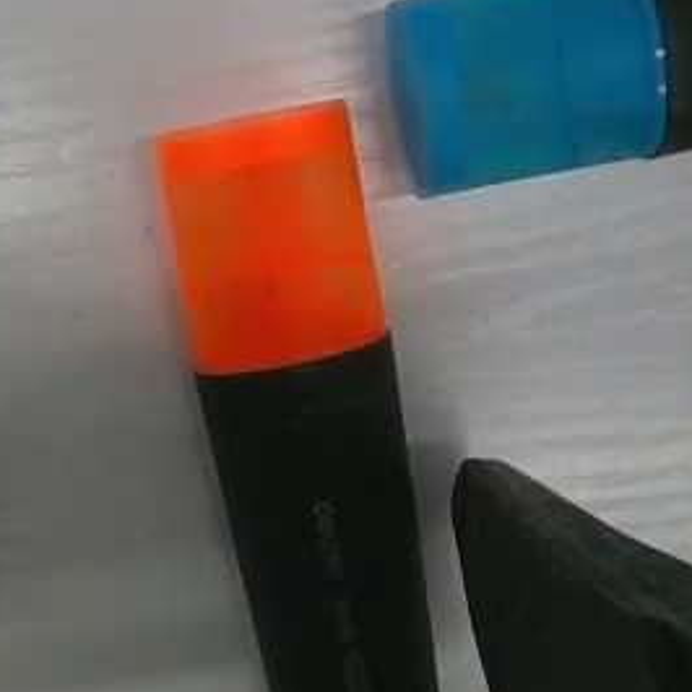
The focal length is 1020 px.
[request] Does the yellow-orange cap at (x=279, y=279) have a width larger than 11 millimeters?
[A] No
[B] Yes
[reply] [B] Yes
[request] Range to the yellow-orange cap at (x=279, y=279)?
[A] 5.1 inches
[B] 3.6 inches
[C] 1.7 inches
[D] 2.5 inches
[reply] [A] 5.1 inches
